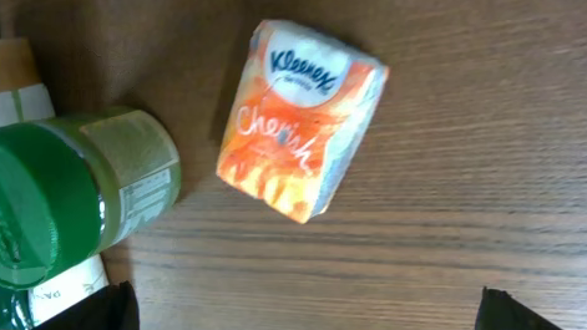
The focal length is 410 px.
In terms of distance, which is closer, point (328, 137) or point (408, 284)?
point (328, 137)

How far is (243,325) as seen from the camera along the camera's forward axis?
0.240 m

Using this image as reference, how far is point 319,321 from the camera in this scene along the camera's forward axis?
220mm

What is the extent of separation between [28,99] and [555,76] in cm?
25.0

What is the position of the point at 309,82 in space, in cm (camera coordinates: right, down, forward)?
(0.7, -3.3, 16.2)

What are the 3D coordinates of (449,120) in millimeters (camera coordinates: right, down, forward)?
(66, -19, 171)

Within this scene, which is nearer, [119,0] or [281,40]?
[281,40]

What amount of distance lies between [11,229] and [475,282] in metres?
0.198

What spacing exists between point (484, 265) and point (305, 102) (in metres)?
0.109

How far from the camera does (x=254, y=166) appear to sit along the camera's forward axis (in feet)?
0.587

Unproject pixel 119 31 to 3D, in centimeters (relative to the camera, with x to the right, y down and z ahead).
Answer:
(-9.3, -7.2, 21.6)

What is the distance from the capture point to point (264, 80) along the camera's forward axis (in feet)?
0.552

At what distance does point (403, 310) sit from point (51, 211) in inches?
6.41

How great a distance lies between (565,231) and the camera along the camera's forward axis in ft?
0.545

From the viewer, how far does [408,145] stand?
0.588 ft

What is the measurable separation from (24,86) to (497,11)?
9.08 inches

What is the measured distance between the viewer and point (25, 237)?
156mm

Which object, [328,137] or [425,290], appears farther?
[425,290]

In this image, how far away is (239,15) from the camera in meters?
0.190

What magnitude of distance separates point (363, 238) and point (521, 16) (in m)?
0.116

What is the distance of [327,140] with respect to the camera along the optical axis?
0.164 metres
